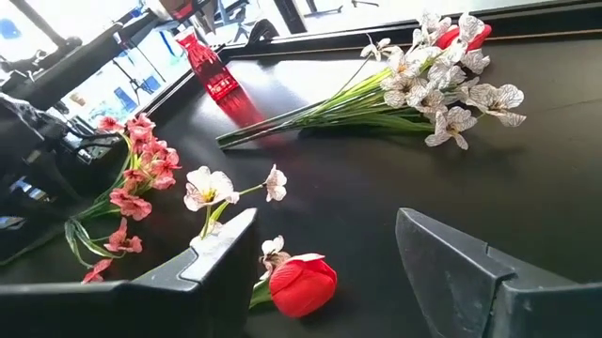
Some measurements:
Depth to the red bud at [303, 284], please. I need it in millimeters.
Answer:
186
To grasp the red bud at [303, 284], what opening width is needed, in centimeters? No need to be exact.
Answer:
4
